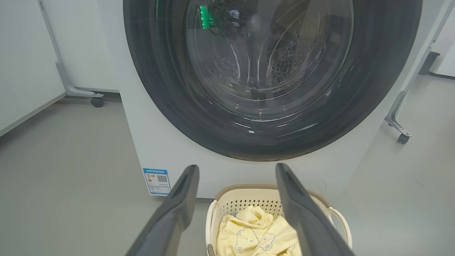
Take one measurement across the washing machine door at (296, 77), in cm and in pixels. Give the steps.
Physical size ~ 44.3 cm
Endpoints: (140, 77), (396, 77)
Apparent size = 396 - 140 = 256 px
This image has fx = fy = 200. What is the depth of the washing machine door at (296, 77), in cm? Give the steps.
Distance from the camera = focal length * physical size / apparent size = 200 * 44.3 / 256 = 34.6 cm
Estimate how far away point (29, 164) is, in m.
0.67
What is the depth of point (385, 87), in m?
0.34
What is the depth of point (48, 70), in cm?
88.0
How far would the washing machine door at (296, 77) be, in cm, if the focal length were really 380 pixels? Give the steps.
Distance from the camera = focal length * physical size / apparent size = 380 * 44.3 / 256 = 65.8 cm
